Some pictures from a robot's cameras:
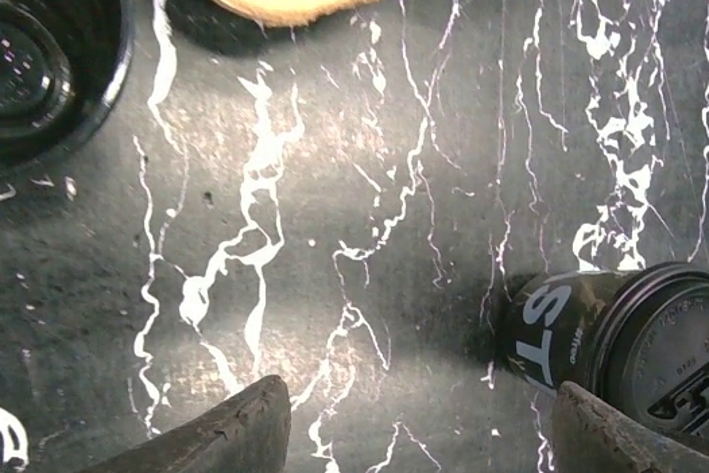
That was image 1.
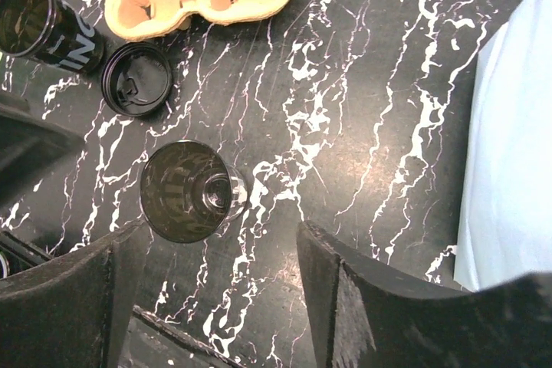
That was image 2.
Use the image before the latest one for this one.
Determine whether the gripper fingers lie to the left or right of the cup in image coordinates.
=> left
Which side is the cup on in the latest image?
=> left
